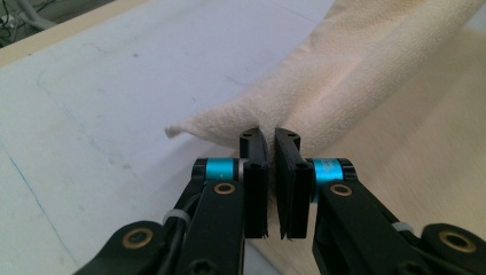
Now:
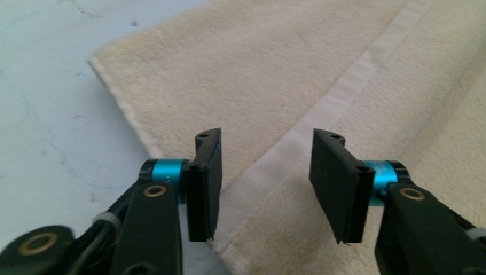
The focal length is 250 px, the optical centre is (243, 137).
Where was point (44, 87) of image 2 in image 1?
[77, 100]
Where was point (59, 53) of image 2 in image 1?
[85, 78]
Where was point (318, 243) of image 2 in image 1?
hidden
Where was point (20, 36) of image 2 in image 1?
[59, 70]
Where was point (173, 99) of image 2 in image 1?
[162, 100]
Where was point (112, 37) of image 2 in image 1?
[121, 65]
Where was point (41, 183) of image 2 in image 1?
[79, 156]
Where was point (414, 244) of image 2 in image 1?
on the gripper
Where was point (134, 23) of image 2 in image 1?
[135, 55]
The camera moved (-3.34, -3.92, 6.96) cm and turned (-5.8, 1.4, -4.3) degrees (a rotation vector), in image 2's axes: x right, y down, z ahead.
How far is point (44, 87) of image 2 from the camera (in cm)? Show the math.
In image 1: (77, 100)
Lens distortion: small
With the camera's turn undone = (77, 100) rotated by (5.8, -1.4, 4.3) degrees = (68, 60)
Parallax in y = 60 − 87 = -27 px
Pixels from centre = 60 − 137 = -77 px
Depth = (focal length × move down − pixels from centre × move ahead) / parallax = (250 × (-3.92) − (-77) × 6.96) / (-27) = (-980 − (-535.92)) / (-27) = -444.08 / (-27) = 16.4 cm
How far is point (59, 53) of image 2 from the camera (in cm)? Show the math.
In image 1: (85, 78)
Lens distortion: small
With the camera's turn undone = (85, 78) rotated by (5.8, -1.4, 4.3) degrees = (77, 37)
Parallax in x = 77 − 59 = 18 px
Pixels from centre = 77 − 243 = -166 px
Depth = (focal length × move right − pixels from centre × move ahead) / parallax = (250 × (-3.34) − (-166) × 6.96) / 18 = (-835 − (-1155.36)) / 18 = 320.36 / 18 = 17.8 cm
